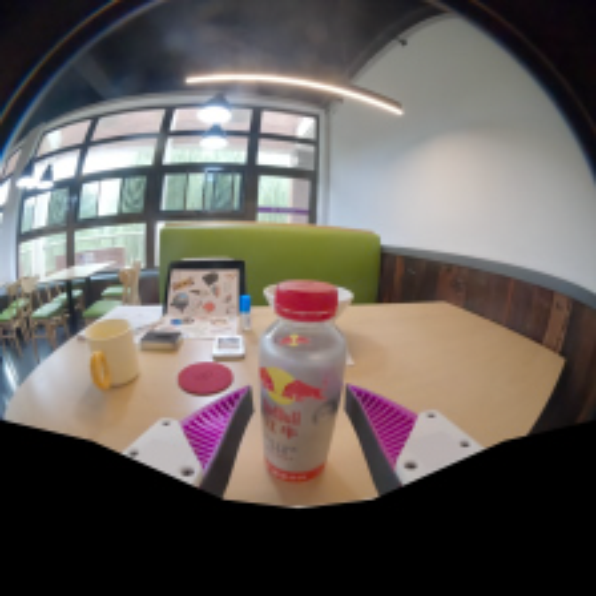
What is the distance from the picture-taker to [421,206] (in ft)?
3.98

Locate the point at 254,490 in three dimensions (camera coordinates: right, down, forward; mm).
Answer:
(-40, 171, 146)

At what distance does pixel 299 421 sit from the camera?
135 millimetres

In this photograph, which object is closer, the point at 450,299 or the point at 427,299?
the point at 450,299

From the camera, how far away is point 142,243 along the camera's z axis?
2.48 m

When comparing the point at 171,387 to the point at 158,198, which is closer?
the point at 171,387

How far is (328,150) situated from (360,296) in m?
2.28

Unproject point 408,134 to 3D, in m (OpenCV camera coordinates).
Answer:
(0.759, -1.131, 1.177)

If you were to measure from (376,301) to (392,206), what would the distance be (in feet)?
2.38

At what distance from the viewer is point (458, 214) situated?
0.94m

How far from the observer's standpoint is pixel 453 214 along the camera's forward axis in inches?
38.47

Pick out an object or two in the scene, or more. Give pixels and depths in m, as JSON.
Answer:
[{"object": "yellow cup", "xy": [110, 352], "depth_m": 0.234}, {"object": "table", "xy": [453, 360], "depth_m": 0.392}, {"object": "red-capped bottle", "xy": [301, 387], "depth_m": 0.128}]

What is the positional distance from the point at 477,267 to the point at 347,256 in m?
0.76

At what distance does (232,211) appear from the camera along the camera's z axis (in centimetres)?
284.5

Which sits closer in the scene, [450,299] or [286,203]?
[450,299]

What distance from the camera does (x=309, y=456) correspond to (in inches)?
5.85

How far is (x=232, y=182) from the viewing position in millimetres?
2727

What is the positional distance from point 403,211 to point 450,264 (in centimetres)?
71.0
